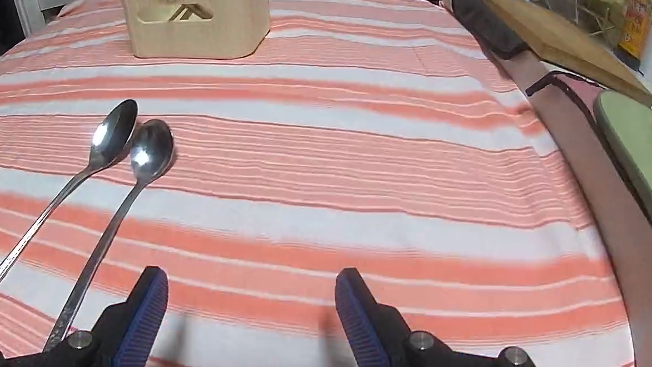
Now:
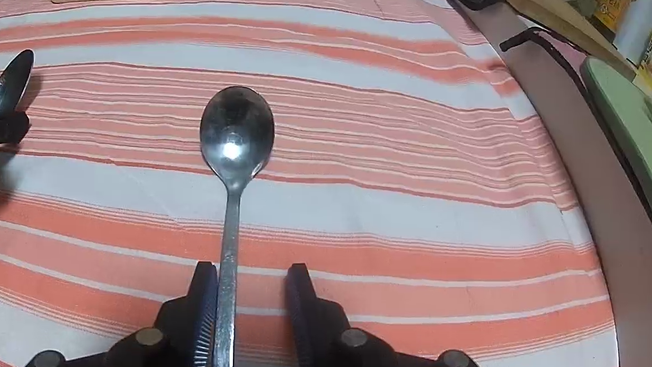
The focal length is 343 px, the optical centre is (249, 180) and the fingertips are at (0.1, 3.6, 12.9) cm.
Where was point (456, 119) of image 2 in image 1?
[487, 159]
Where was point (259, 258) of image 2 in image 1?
[331, 266]
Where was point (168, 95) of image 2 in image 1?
[254, 144]
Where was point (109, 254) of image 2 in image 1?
[214, 263]
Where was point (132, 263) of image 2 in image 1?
[232, 269]
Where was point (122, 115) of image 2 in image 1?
[217, 159]
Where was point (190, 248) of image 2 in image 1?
[279, 259]
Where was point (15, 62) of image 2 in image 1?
[118, 109]
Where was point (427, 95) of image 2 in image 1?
[464, 140]
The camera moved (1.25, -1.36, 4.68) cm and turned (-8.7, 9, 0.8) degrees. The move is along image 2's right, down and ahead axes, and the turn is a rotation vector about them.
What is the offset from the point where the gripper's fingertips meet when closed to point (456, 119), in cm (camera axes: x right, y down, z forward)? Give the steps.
In image 1: (487, 159)
Lens distortion: too large to triangulate
Depth ≈ 19.0 cm
Right of the camera ≈ 13.3 cm
Down from the camera ≈ -4.0 cm
From the fingertips = (right, down, depth) − fingertips = (13.3, -4.0, 19.0) − (0.1, 3.6, 12.9) = (13.2, -7.6, 6.1) cm
If I closed now, would that point be between the fingertips? no
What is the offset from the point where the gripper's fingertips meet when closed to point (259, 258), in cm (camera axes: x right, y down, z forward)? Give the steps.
In image 1: (331, 266)
Lens distortion: small
Corrected for the turn = (331, 266) rotated by (8.7, -9, -0.8) degrees = (275, 210)
Disparity in y = 210 − 258 = -48 px
Pixels from centre = 210 − 180 = 30 px
Depth = (focal length × move down − pixels from centre × move ahead) ÷ disparity = (343 × (-1.36) − 30 × 4.68) ÷ (-48) = (-466.48 − 140.4) ÷ (-48) = -606.88 ÷ (-48) = 12.6 cm
Right of the camera = (x − centre x) × depth ÷ focal length = (259 − 249) × 12.6 ÷ 343 = 0.4 cm
Down from the camera = (y − centre y) × depth ÷ focal length = (258 − 180) × 12.6 ÷ 343 = 2.9 cm
From the fingertips = (right, down, depth) − fingertips = (0.4, 2.9, 12.6) − (0.1, 3.6, 12.9) = (0.3, -0.7, -0.3) cm
If I closed now, would that point be between the fingertips? yes
